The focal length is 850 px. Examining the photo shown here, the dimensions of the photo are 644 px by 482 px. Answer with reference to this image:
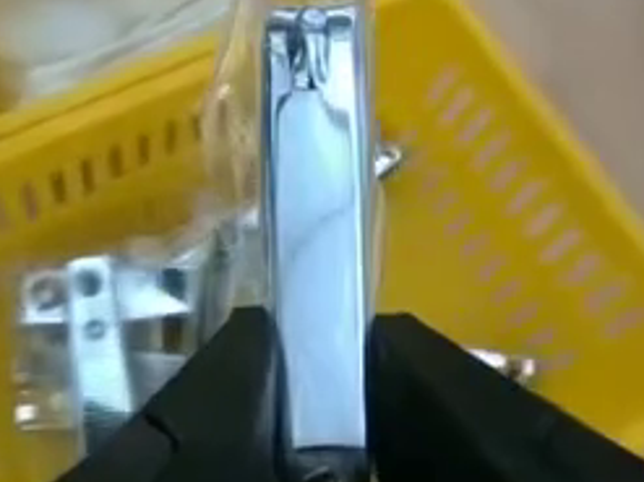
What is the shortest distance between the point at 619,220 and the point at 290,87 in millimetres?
114

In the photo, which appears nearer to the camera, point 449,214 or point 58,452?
point 58,452

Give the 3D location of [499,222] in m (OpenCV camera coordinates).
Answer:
(0.044, -0.005, 0.218)

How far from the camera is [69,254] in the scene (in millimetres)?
198

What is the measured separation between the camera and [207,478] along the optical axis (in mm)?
63

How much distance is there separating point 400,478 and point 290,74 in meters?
0.046

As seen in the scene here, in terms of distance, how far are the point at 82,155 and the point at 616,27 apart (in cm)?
19.0

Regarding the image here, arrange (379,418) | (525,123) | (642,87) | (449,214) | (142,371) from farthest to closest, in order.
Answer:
1. (642,87)
2. (449,214)
3. (525,123)
4. (142,371)
5. (379,418)

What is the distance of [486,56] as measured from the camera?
20.0 centimetres

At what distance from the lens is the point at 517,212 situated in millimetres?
211

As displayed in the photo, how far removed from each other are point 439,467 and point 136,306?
0.110 m

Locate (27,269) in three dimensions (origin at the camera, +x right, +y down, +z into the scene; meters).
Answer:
(-0.069, 0.007, 0.191)

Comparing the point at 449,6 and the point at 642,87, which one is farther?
the point at 642,87

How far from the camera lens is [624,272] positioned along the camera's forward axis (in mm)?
191

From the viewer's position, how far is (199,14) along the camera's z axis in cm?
19.9

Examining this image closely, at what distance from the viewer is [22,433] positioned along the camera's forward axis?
7.15 inches

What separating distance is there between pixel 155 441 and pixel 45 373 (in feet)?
0.397

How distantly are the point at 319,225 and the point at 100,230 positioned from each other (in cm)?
11.9

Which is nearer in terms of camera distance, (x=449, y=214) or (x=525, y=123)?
(x=525, y=123)

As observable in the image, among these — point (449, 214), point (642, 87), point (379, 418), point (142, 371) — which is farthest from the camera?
point (642, 87)

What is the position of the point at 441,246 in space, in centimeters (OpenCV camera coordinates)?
(3.1, 0.1, 22.7)

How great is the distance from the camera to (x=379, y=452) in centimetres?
10.0

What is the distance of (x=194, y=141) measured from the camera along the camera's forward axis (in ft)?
0.634
